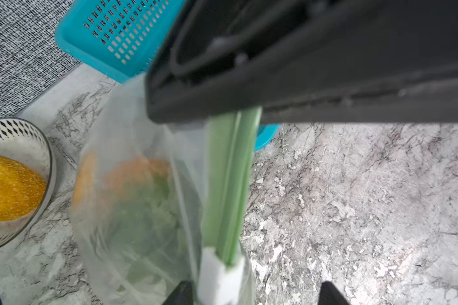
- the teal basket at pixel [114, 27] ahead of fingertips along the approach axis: 13 in.
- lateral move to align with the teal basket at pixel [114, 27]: 9 in left.
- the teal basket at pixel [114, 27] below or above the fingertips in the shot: Above.
